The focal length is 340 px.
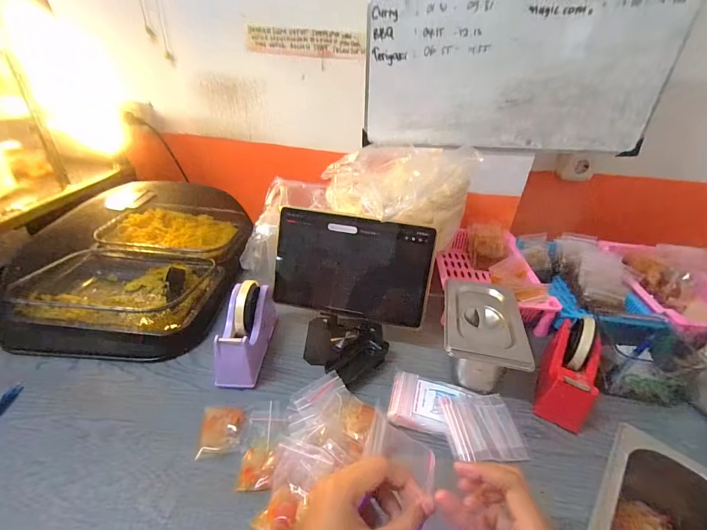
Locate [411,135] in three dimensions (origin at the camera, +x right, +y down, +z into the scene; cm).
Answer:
(13.1, -29.4, 77.6)

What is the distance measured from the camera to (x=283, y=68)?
0.901 meters

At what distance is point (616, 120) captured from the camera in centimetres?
70.5

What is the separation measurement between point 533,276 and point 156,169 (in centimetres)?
101.1

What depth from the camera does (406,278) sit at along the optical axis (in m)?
0.544

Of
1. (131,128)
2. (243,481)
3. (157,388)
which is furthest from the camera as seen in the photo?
(131,128)

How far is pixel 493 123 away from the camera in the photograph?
74.5cm

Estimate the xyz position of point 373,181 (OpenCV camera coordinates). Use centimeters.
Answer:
(3.6, -14.9, 61.6)

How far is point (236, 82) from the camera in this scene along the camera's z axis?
2.983 feet

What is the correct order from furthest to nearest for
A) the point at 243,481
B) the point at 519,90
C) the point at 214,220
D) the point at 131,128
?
the point at 131,128, the point at 214,220, the point at 519,90, the point at 243,481

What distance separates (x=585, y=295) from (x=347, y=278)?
1.640 feet

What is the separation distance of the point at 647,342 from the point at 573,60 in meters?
0.537

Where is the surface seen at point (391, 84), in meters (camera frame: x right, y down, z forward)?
(0.079, -0.377, 0.713)

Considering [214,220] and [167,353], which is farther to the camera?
[214,220]

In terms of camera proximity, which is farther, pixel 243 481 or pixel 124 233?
pixel 124 233

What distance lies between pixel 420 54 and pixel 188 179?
731 mm

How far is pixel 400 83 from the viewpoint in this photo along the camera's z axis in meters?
0.713

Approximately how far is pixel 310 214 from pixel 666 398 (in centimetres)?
61.7

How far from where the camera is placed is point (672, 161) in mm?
1151

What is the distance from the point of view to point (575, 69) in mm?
670

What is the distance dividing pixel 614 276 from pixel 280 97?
0.924 meters

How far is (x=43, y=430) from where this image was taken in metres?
0.433

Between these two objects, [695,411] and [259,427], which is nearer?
[259,427]
